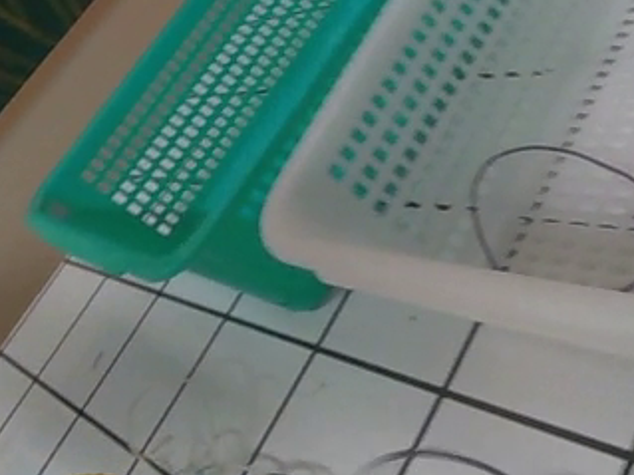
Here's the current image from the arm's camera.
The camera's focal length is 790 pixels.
**Question:** Estimate the real-world distance between the surface at (481, 285) and the surface at (332, 440). Roughly is fine. Write numbers in words.
**Answer:** eighteen centimetres

**Question:** Estimate the real-world distance between the surface at (324, 336) and the surface at (215, 48). Roughly is fine. Write numbers in words.
**Answer:** twenty-nine centimetres

**Question:** Estimate the real-world distance between the surface at (390, 360) and the surface at (52, 102). Roughly is fine. Write numbers in words.
**Answer:** fifty-seven centimetres

**Question:** Give me the depth of the surface at (332, 440). Roughly is fine. Write numbers in words.
**Answer:** thirty-nine centimetres

**Question:** From the camera, how far is the surface at (390, 360)? Roughly is fine. Write numbers in words.
**Answer:** forty centimetres

**Question:** Do you think the surface at (332, 2) or the surface at (324, 336) is closer to the camera?
**Answer:** the surface at (324, 336)

**Question:** What distance is the surface at (52, 102) from the camera at? Roughly is fine. Write numbers in words.
**Answer:** eighty-three centimetres

